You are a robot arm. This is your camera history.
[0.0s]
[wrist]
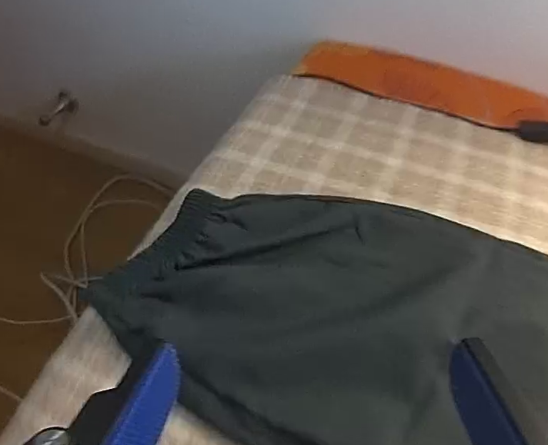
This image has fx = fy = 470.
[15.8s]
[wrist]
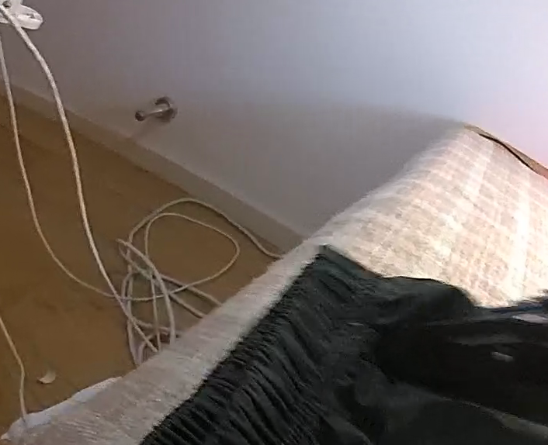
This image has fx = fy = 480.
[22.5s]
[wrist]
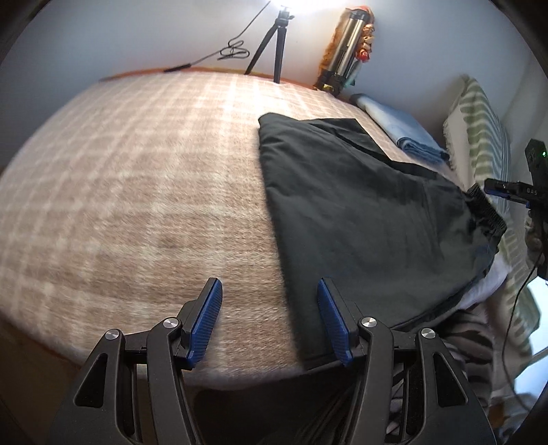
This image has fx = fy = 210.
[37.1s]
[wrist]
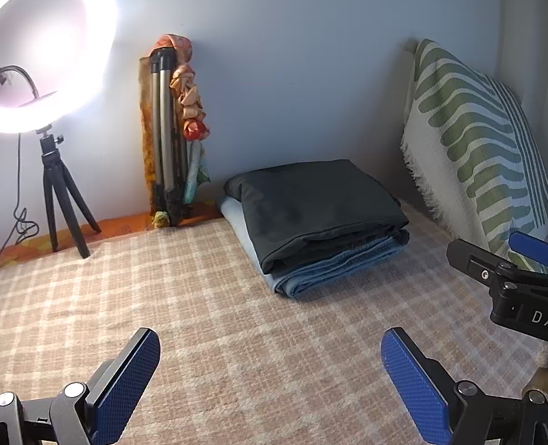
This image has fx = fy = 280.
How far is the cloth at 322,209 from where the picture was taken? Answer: 0.420 metres
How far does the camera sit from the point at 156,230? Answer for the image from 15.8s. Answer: 0.737 metres
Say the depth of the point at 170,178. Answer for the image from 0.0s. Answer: 0.822 metres
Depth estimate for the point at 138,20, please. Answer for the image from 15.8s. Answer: 0.726 metres
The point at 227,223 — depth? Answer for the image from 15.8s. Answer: 0.793 metres
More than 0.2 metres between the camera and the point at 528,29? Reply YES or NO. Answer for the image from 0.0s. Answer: YES
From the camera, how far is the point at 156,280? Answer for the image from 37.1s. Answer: 0.353 metres
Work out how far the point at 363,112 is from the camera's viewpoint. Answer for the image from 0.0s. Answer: 0.395 metres
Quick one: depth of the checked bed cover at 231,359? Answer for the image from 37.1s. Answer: 0.266 metres
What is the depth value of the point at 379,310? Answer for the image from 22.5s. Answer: 0.129 metres
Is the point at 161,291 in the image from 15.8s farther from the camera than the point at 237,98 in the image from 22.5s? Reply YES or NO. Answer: YES
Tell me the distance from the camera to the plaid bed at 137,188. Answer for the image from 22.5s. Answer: 0.153 metres
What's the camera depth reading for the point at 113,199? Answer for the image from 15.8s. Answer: 0.768 metres
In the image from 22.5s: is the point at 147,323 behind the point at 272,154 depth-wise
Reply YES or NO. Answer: NO
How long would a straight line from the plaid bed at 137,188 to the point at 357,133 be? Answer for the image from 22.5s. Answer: 0.292 metres
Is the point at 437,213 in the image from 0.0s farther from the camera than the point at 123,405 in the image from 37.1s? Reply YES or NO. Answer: YES
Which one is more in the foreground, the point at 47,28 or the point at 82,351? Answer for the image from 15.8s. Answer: The point at 82,351
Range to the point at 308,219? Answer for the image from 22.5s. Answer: 0.169 metres
